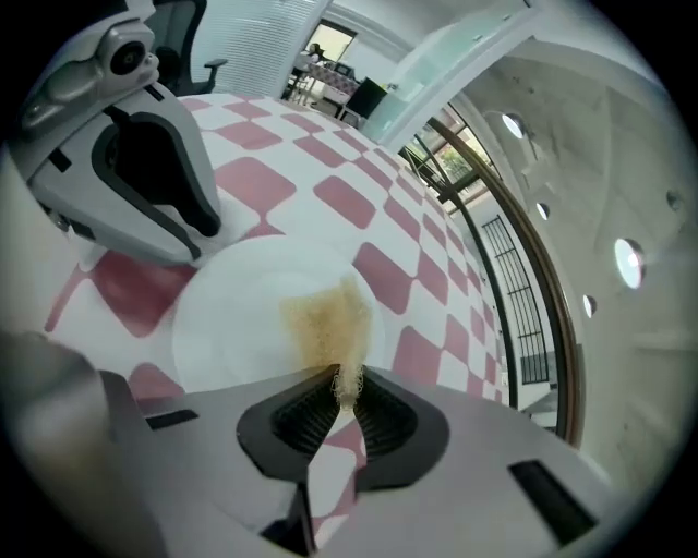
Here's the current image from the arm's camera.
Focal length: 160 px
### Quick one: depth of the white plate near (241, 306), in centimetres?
Roughly 10.0 centimetres.

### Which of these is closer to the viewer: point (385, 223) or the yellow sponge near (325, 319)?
The yellow sponge near (325, 319) is in front.

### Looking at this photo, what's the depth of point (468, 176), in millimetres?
Close to 691 millimetres.

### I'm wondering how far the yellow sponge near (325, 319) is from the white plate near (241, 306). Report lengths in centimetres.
My estimate is 6.0 centimetres.

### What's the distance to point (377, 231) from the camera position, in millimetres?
Roughly 213 millimetres from the viewpoint.

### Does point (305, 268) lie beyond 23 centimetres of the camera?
No.

